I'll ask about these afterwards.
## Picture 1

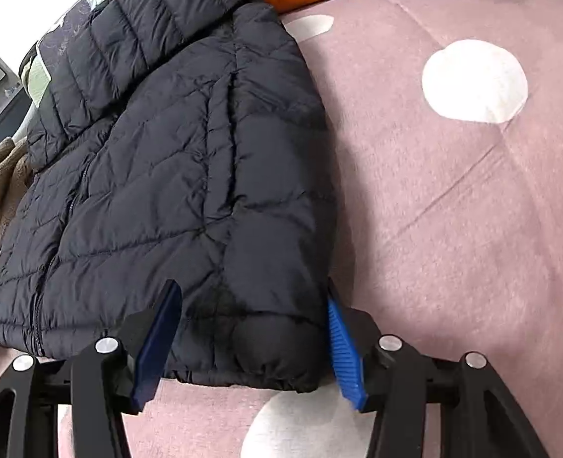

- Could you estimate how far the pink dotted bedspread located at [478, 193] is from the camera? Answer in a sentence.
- I'd estimate 4.5 in.
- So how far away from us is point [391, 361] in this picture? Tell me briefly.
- Estimated at 2.8 in.
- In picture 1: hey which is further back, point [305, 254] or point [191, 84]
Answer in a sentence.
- Point [191, 84] is the farther one.
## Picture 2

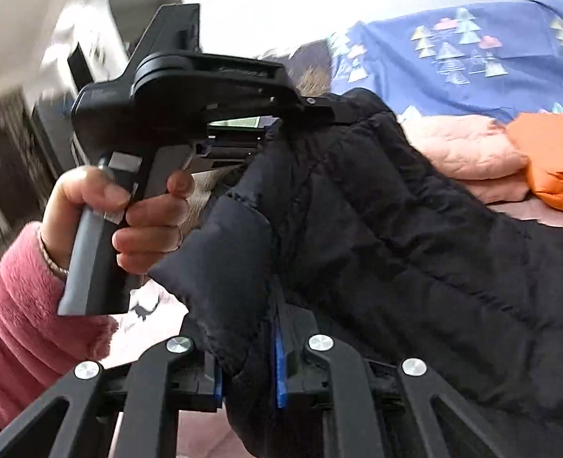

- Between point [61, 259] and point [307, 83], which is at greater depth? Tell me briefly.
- point [307, 83]
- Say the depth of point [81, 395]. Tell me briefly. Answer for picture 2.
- 2.1 in.
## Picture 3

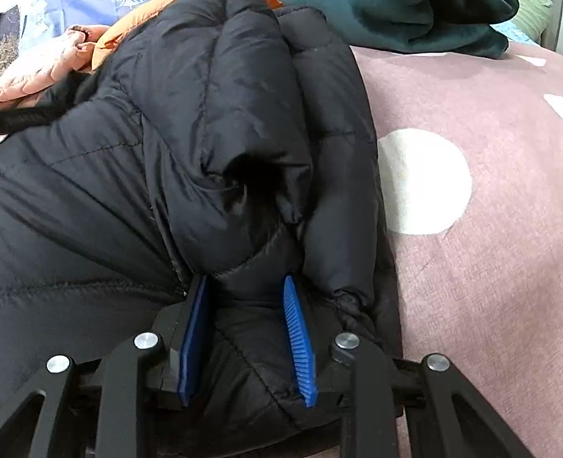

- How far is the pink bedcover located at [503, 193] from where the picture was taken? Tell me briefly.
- Around 5.2 in.
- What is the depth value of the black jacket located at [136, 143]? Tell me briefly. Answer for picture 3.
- Approximately 4.7 in.
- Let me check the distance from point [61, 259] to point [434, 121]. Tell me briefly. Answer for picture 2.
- Straight line: 19.4 in.
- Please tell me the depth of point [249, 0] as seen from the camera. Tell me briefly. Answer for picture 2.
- Around 50.3 in.
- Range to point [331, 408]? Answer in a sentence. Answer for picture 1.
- Its depth is about 3.8 in.
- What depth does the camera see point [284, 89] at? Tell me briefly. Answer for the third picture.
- Close to 4.2 in.
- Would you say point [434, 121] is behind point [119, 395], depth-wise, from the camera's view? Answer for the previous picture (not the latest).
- yes
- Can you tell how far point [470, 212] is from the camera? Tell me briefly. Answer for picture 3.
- Around 5.1 in.
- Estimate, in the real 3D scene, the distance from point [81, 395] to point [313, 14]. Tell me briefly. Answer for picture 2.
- Around 59.0 in.
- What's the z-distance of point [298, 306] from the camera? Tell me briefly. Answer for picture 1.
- Roughly 4.1 in from the viewpoint.
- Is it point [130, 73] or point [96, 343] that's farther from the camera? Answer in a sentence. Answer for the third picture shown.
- That would be point [130, 73].
